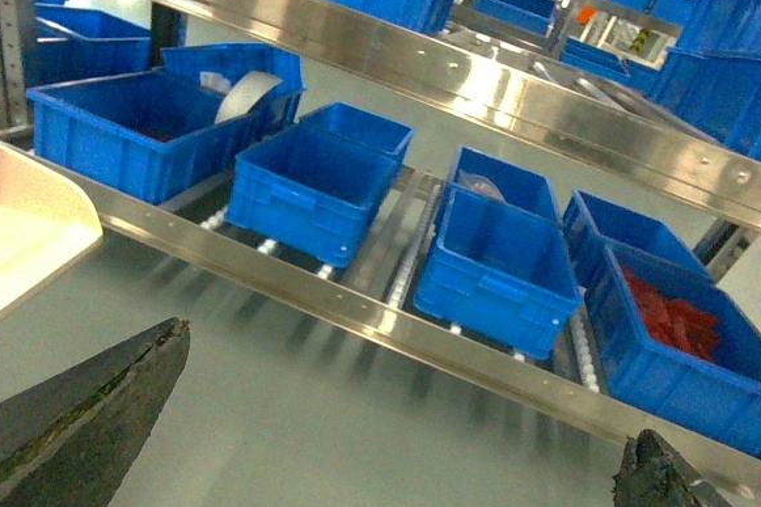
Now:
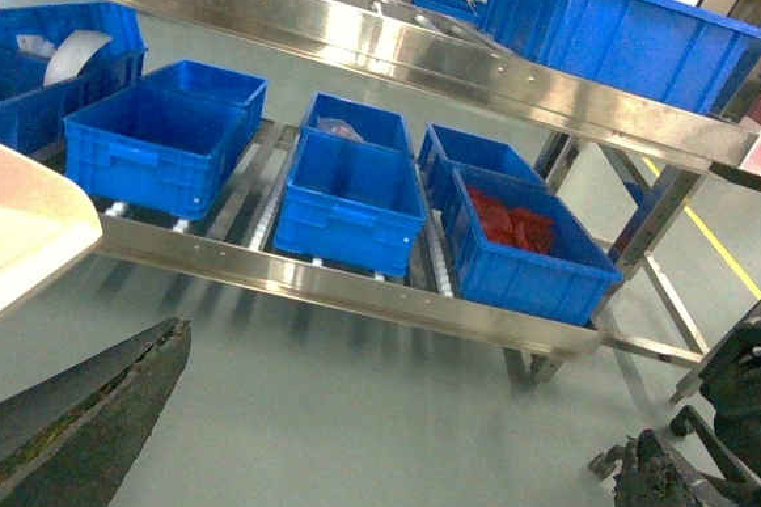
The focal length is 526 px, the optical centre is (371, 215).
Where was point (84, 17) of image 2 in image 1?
[259, 59]
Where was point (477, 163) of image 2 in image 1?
[631, 241]
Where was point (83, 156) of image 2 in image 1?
[246, 192]
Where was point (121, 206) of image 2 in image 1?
[272, 243]
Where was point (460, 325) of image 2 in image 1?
[605, 426]
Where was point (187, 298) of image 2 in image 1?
[314, 339]
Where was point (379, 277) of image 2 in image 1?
[518, 355]
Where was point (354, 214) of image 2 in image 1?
[503, 286]
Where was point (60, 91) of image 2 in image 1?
[232, 126]
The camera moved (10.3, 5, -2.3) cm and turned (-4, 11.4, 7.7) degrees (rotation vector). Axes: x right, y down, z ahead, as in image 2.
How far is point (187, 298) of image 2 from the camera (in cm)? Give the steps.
Match in image 1: (314, 339)
Lens distortion: small
With the camera's turn undone = (314, 339) rotated by (4, -11.4, -7.7) degrees = (222, 319)
Parallax in x = 222 − 187 = 35 px
Pixels from centre = 222 − 371 = -149 px
Depth = (focal length × move right − pixels from centre × move ahead) ÷ parallax = (526 × 10.3 − (-149) × (-2.3)) ÷ 35 = (5417.8 − 342.7) ÷ 35 = 5075.1 ÷ 35 = 145.0 cm
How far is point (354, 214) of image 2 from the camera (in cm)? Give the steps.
Match in image 1: (503, 286)
Lens distortion: small
With the camera's turn undone = (503, 286) rotated by (4, -11.4, -7.7) degrees = (401, 237)
Parallax in x = 401 − 354 = 47 px
Pixels from centre = 401 − 371 = 30 px
Depth = (focal length × move right − pixels from centre × move ahead) ÷ parallax = (526 × 10.3 − 30 × (-2.3)) ÷ 47 = (5417.8 − (-69)) ÷ 47 = 5486.8 ÷ 47 = 116.7 cm
